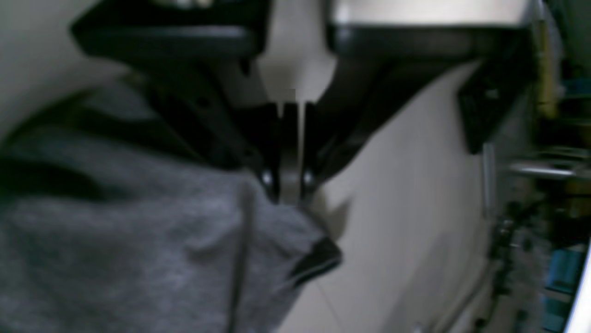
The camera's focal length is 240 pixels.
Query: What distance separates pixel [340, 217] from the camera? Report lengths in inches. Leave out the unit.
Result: 11
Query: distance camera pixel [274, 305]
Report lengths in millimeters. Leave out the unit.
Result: 206
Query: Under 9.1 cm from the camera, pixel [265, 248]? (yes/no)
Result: No
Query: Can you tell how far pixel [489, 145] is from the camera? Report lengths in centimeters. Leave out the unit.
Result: 52
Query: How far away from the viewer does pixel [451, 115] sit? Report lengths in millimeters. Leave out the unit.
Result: 451
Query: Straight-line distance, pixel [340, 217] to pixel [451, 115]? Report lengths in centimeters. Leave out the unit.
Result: 32
